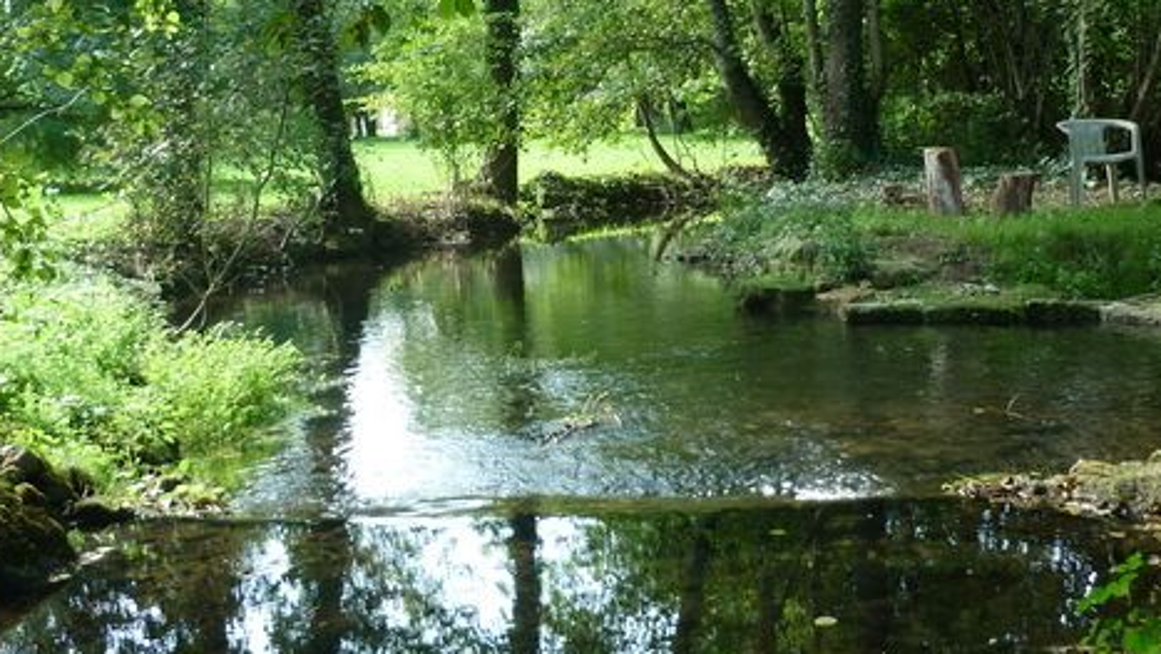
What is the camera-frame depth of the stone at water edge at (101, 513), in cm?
706.2
